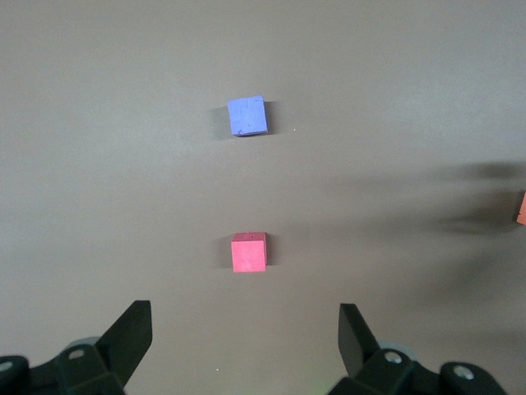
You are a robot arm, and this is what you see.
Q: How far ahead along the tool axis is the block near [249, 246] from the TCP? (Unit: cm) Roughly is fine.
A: approx. 41 centimeters
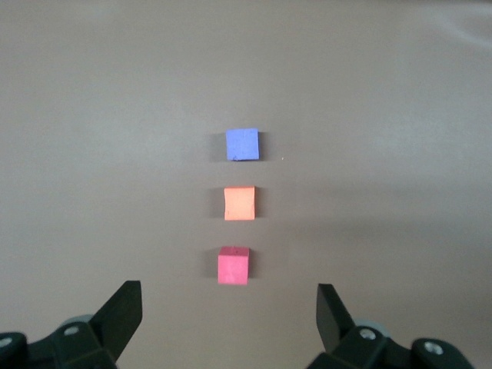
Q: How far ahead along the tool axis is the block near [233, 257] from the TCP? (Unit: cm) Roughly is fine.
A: approx. 43 centimeters
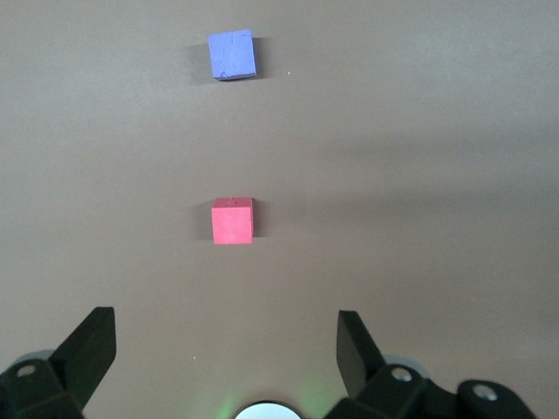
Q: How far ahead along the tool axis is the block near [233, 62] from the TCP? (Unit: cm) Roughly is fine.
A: approx. 38 centimeters
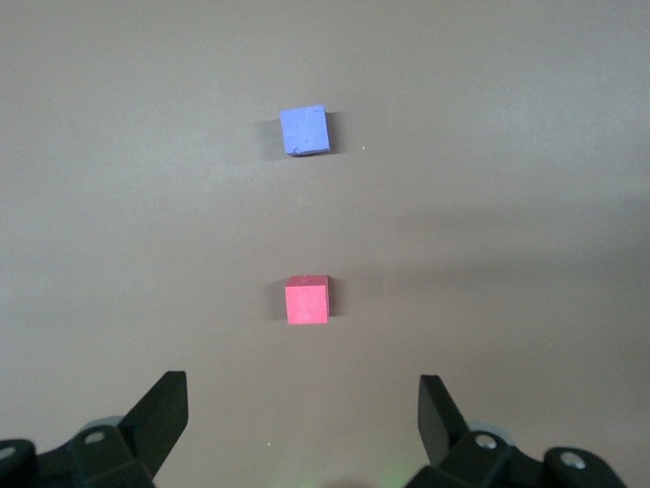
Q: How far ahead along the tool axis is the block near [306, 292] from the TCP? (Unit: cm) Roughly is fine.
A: approx. 42 centimeters
